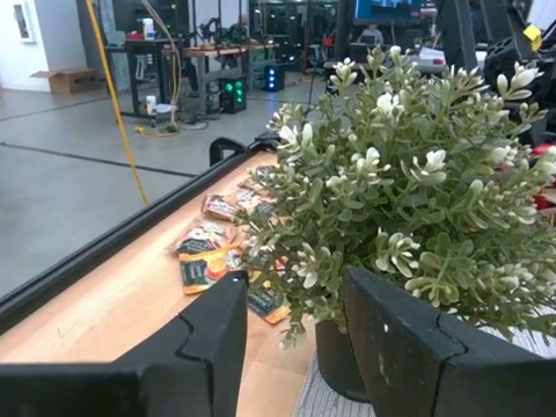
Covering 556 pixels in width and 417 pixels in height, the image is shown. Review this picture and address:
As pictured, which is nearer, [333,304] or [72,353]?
[333,304]

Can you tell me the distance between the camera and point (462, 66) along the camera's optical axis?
0.641m

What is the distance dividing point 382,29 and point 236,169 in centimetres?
103.0

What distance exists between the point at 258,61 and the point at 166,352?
544.6 cm

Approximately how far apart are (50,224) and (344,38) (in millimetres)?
1924

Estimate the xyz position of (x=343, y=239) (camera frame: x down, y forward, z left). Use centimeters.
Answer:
(1.4, 16.7, -2.9)

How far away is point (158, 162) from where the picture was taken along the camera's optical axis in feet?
10.134

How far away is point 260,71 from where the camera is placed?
203.61 inches

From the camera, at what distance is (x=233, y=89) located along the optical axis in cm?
458.1

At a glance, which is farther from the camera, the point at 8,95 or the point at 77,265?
the point at 8,95

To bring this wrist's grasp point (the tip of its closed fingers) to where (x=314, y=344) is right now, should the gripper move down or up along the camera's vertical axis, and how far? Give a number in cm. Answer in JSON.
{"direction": "down", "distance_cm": 9.3}

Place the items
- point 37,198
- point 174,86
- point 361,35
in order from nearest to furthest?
point 361,35 → point 37,198 → point 174,86

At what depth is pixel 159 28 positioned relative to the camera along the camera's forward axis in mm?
3631

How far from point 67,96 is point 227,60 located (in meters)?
2.477

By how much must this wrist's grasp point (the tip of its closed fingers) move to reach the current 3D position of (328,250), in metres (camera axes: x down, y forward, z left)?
(-0.002, 0.057, -0.018)

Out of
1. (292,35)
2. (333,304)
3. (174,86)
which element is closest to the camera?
(333,304)

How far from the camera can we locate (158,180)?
9.165ft

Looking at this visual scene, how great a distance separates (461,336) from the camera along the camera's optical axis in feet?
0.213

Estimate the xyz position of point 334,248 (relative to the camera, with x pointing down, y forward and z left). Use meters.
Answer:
(0.018, 0.169, -0.025)

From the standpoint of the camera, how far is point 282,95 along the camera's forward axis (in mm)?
5216

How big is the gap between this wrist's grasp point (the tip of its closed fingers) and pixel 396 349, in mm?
43

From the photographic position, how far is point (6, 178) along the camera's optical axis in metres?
2.740

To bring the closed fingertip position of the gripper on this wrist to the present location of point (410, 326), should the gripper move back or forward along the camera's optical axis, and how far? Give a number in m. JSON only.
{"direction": "back", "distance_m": 0.041}

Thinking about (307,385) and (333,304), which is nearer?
(333,304)

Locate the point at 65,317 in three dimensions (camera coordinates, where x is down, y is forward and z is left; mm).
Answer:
(100, 329, 194)

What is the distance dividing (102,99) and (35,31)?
1450mm

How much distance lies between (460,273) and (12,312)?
0.356 m
